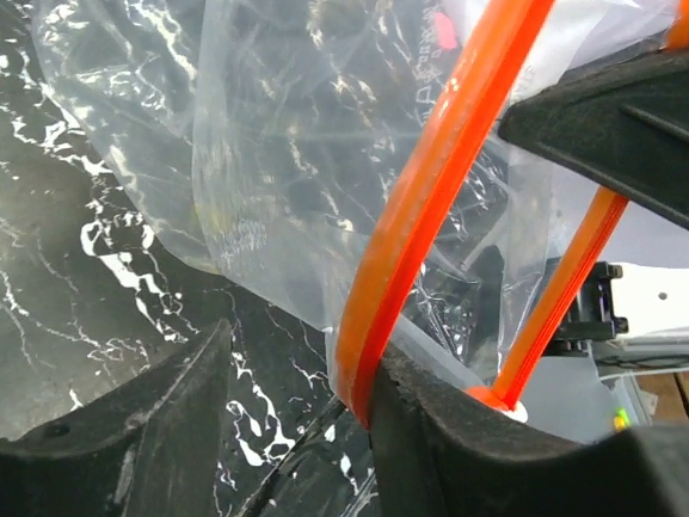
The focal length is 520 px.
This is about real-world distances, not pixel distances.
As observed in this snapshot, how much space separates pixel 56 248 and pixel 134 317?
0.062 m

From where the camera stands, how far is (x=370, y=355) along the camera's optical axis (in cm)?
12.3

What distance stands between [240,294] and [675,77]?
0.285 m

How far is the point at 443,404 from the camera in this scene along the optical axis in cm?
9.0

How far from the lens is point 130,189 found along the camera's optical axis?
326 mm

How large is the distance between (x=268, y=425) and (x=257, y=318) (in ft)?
0.258

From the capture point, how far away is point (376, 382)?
4.67 inches

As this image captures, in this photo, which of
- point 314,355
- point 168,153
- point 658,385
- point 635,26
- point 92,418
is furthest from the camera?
point 658,385

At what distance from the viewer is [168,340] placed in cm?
32.8

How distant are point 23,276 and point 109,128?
110 mm

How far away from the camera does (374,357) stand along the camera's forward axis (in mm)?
123

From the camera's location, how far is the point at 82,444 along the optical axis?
0.205 feet

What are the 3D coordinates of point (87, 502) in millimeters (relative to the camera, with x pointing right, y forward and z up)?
(-28, 54, -27)

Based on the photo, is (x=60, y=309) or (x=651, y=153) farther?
(x=60, y=309)

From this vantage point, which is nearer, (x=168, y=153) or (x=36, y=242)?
(x=36, y=242)

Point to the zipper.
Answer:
[424,208]

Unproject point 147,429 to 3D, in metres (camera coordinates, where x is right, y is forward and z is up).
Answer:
(-0.030, 0.075, -0.026)

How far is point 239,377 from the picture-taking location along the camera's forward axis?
0.361 metres
